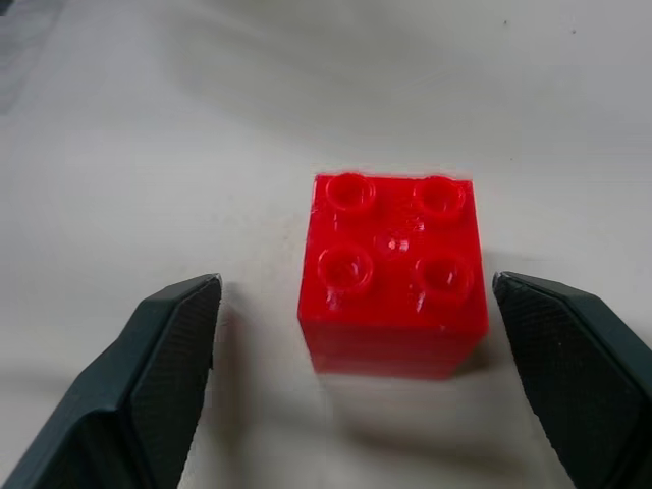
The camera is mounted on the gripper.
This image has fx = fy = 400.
Now find how far the red cube at (392, 290) is from the surface at (335, 380). Use mm. Roughly is fine. Leave out the unit. 34
Estimate the true distance between the surface at (505, 433) and the surface at (422, 271). Use mm. Roughly is fine. Leave out the unit. 44
How far away from the viewer does the surface at (422, 271) sit in mm? Roughly is fine. Leave out the unit. 74
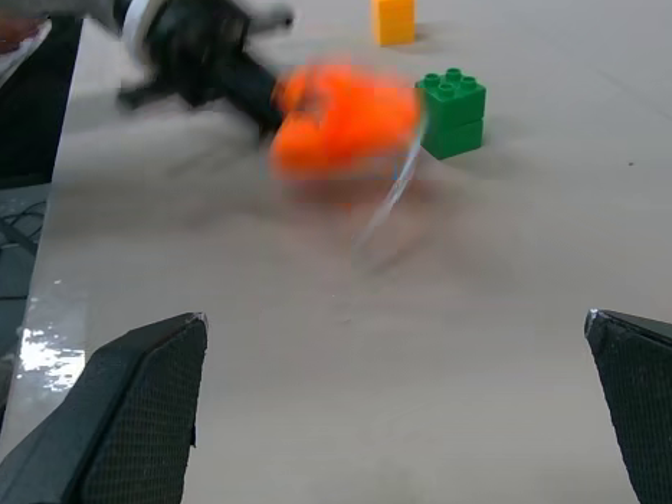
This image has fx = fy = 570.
Now find how far the surface at (498, 157) is from the surface at (105, 9). Use mm. Roughly is fine. Leave out the unit. 243
Estimate the true distance between the surface at (133, 379) and the surface at (343, 157). Use mm. Roughly is fine. Leave out the unit. 214
How far away from the viewer does the surface at (599, 84) sit in mm? Roughly is fine. Leave out the unit. 396
